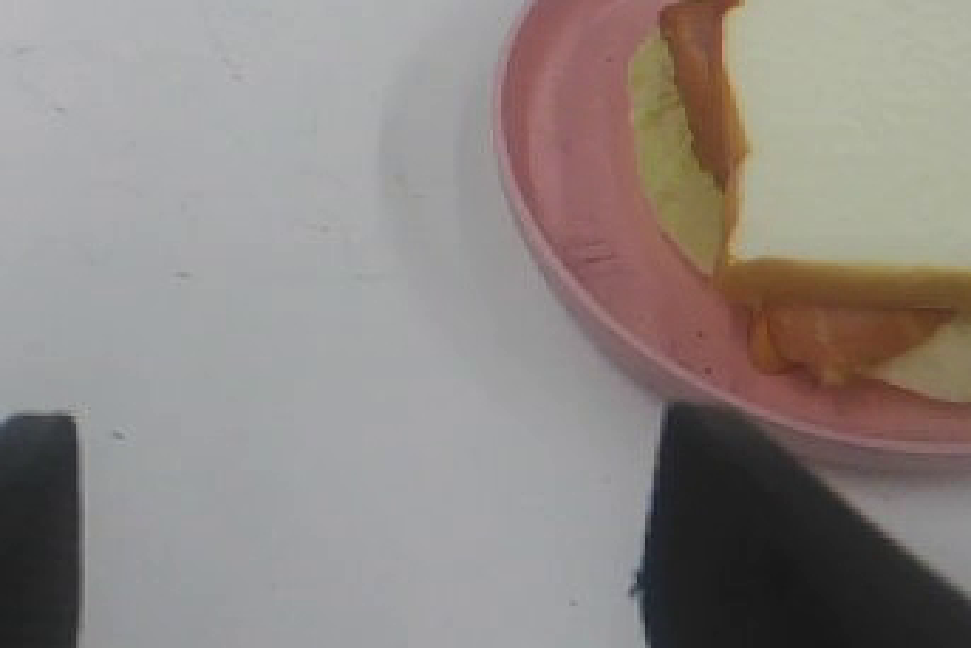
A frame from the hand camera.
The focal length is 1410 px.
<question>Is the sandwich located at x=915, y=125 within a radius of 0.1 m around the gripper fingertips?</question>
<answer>No.</answer>
